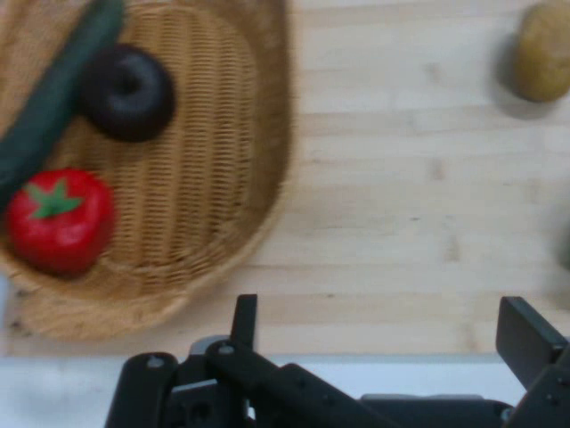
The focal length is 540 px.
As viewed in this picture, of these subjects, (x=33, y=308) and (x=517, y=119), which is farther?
(x=517, y=119)

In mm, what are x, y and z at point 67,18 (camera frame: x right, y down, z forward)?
(-205, -184, 511)

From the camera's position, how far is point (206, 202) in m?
0.461

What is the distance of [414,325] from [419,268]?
4.6cm

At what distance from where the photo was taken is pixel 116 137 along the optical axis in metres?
0.451

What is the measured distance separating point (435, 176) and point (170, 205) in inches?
8.94

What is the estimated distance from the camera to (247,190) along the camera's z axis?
461mm

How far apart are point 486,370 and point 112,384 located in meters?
0.281

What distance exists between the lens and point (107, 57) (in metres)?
0.438

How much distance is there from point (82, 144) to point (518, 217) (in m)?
0.380

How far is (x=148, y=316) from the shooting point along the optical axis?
0.347 meters

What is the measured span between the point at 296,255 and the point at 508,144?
20.6 centimetres

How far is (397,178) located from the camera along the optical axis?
0.461 m

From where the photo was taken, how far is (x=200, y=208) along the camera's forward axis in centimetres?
46.0

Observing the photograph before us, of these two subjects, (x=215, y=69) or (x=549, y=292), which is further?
(x=215, y=69)

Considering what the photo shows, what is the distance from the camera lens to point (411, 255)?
43.7 cm

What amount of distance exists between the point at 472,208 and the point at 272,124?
18.3 cm

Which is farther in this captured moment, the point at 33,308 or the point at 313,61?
the point at 313,61

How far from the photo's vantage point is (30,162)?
42.0 cm

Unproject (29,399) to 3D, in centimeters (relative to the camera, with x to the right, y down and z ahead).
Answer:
(-19.4, 14.2, 41.4)

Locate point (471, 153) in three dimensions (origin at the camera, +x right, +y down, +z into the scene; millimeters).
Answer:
(159, -51, 465)
